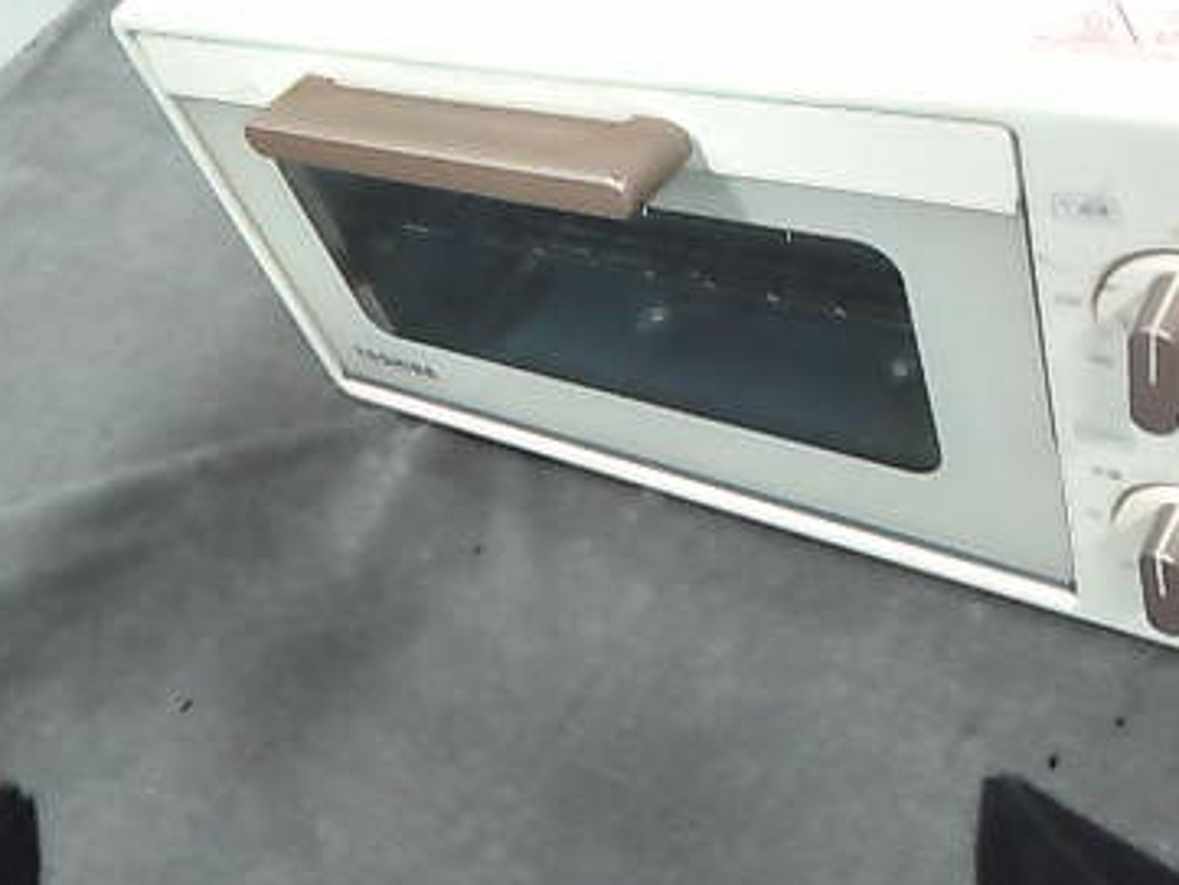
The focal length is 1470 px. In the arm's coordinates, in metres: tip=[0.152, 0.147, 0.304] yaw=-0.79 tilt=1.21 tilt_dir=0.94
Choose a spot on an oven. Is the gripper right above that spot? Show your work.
Oven: pixel (840, 60)
Where the gripper would land: below the image
Error right in the image ≈ 0.046 m
Error up in the image ≈ 0.224 m
Image right, in the arm's axes = (cos(yaw), sin(yaw)) = (cos(-0.79), sin(-0.79)) = (0.704, -0.710)
Image up, in the arm's axes = (-sin(yaw), cos(yaw)) = (0.710, 0.704)
Move = error right · image right + error up · image up = 0.046 · (0.704, -0.710) + 0.224 · (0.710, 0.704) = (0.191, 0.125) m
Goal = tip + move = (0.152, 0.147) + (0.191, 0.125) = (0.343, 0.272) m
Length of the move = √(0.191² + 0.125²) = 0.228 m
Lined up (within 0.02 m)? 0.228 ≥ 0.02, so no
